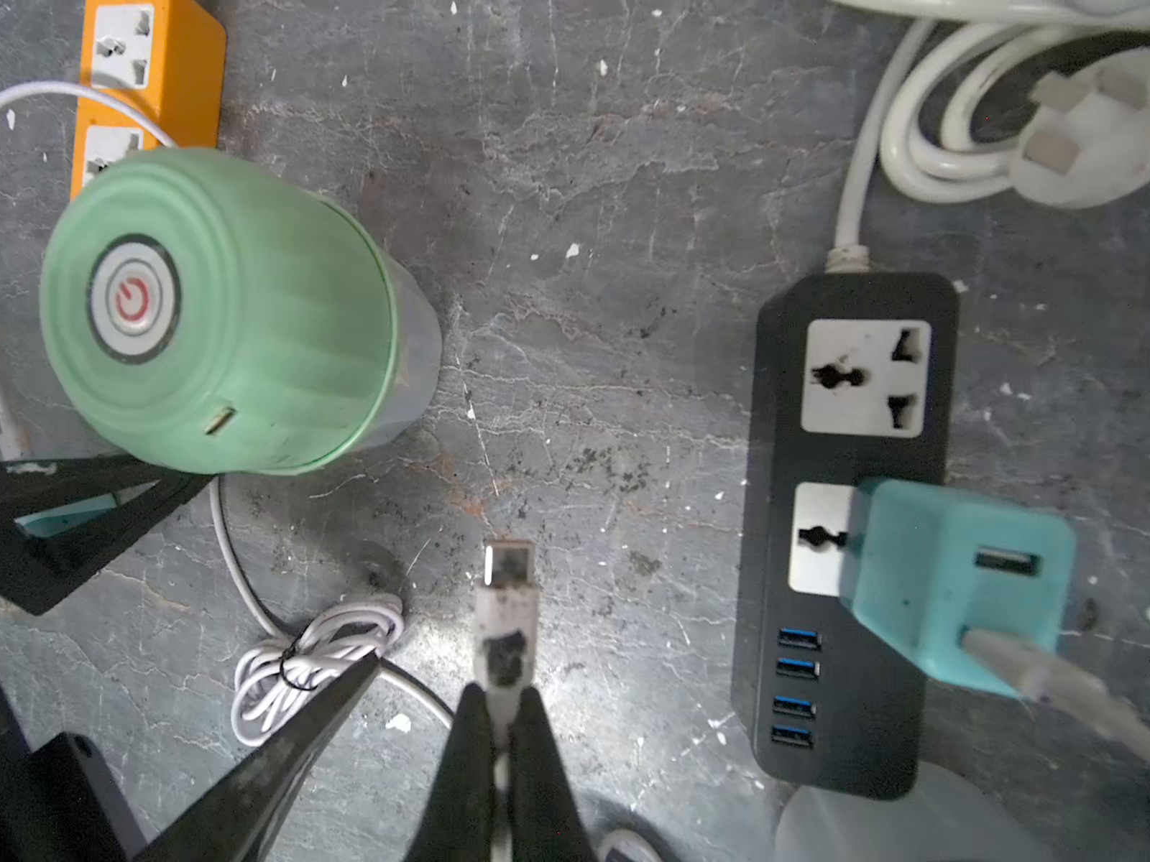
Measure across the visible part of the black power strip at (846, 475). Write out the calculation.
Real size ≈ 15.6 cm
Edges: (824, 787), (861, 274)
Apparent size = √((861 - 824)² + (787 - 274)²) = 514 px
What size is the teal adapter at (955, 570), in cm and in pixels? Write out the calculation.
Real size ≈ 4.1 cm
Edges: (932, 677), (972, 494)
Apparent size = √((972 - 932)² + (677 - 494)²) = 187 px
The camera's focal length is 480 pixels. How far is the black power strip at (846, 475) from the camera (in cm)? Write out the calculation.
Distance from the camera = focal length · real size / apparent size = 480 · 15.6 / 514 = 14.6 cm
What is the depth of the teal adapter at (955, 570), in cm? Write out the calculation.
Distance from the camera = focal length · real size / apparent size = 480 · 4.1 / 187 = 10.5 cm
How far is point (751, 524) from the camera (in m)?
0.180
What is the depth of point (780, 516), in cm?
16.1
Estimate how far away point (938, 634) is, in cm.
11.2
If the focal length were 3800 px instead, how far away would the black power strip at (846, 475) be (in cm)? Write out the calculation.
Distance from the camera = focal length · real size / apparent size = 3800 · 15.6 / 514 = 115.3 cm
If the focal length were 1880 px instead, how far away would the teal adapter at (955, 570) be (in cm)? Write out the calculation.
Distance from the camera = focal length · real size / apparent size = 1880 · 4.1 / 187 = 41.2 cm
